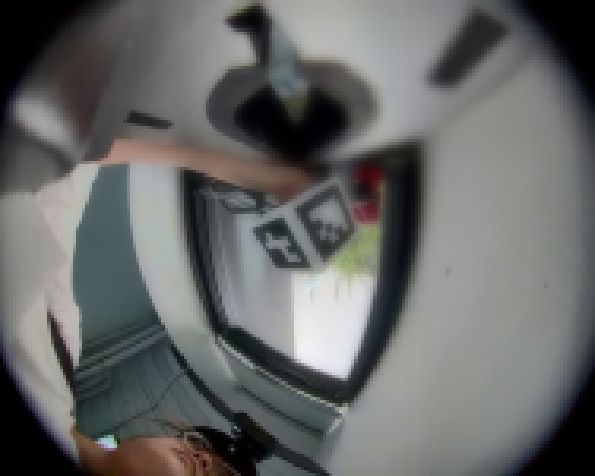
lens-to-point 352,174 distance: 5.2 inches
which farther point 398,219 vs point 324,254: point 398,219
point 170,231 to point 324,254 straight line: 26.7 inches
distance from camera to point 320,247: 4.3 inches
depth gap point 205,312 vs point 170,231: 5.5 inches
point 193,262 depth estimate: 21.8 inches
